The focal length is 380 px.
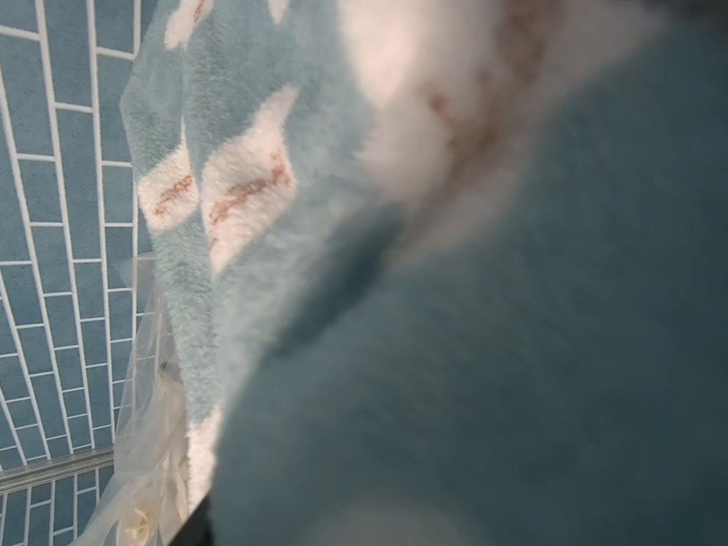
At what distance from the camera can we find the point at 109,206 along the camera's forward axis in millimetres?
479

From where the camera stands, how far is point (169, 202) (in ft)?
0.661

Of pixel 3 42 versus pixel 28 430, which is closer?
pixel 3 42

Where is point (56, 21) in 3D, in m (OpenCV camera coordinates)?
(-0.293, -0.223, 0.333)

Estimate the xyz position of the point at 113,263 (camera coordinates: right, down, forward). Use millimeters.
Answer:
(-379, -13, 541)

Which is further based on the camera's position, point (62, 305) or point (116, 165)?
point (62, 305)

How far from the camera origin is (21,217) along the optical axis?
436mm

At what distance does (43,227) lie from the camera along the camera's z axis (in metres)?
0.456

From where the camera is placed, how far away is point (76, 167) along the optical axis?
427mm

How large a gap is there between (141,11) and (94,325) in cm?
46.5

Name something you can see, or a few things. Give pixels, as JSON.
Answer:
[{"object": "light-blue blanket", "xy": [550, 331]}]

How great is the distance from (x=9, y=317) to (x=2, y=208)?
187 mm

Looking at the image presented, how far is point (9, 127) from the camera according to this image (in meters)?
0.372

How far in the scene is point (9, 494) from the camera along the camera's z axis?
727mm

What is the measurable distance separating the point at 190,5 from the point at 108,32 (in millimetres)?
249

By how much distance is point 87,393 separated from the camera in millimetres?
698

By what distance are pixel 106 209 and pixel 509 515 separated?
1.882 ft

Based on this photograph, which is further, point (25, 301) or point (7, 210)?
point (25, 301)
